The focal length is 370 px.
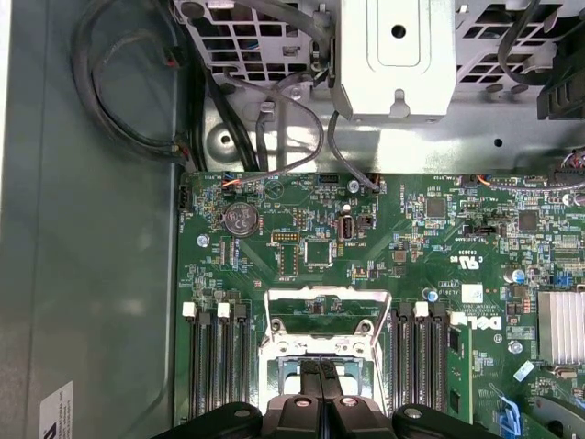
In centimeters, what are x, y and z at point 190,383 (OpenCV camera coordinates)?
(-6.3, 10.1, 22.2)

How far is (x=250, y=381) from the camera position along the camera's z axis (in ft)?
0.729

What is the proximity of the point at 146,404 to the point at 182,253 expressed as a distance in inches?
3.43

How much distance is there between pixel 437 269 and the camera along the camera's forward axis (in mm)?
226

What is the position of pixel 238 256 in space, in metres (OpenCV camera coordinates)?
(-0.034, 0.023, 0.229)

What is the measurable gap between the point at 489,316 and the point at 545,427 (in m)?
0.062

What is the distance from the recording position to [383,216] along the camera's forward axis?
0.753 feet

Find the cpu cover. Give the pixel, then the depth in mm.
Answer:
[320, 346], 218 mm

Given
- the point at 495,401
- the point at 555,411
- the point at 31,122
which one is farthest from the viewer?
the point at 495,401

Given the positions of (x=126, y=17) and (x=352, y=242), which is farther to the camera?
(x=352, y=242)

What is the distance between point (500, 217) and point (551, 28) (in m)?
0.104

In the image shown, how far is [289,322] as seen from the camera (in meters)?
0.226

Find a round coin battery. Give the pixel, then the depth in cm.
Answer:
(241, 219), 22.5 cm

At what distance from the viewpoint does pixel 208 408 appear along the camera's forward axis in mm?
220

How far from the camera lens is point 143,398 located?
0.614ft

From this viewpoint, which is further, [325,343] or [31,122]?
[325,343]

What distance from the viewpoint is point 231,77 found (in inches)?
9.04

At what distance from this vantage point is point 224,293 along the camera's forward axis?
0.745ft

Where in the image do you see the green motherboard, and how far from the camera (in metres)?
(302, 247), 0.229 metres

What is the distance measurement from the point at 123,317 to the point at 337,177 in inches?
5.53
